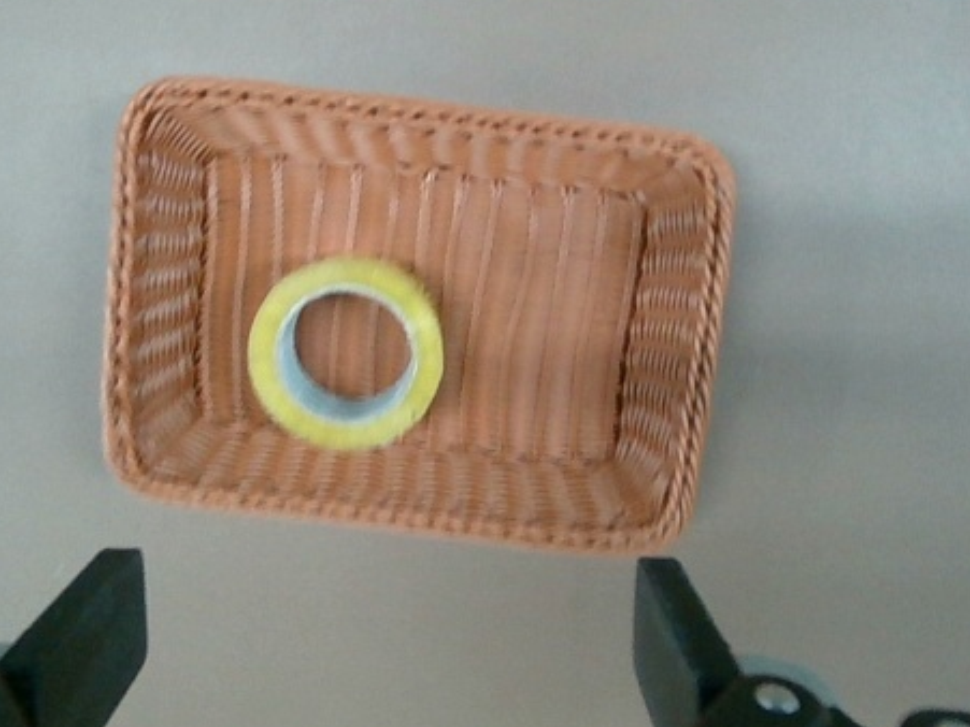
In gripper terms, how much left/right and up/down until the tool tip points at the brown basket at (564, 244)? Answer: 0.084 m to the right and 0.057 m up
If the jaws kept going straight ahead, would they pass within 0.038 m of the tape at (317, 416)? True or false? Answer: false
How deep is the tape relative to the fingertips, in the gripper's pointing direction? Answer: 0.325 m
Question for the scene: gripper goes 0.3 m ahead in its facing direction — is the brown basket still beyond it? True or false? Answer: true
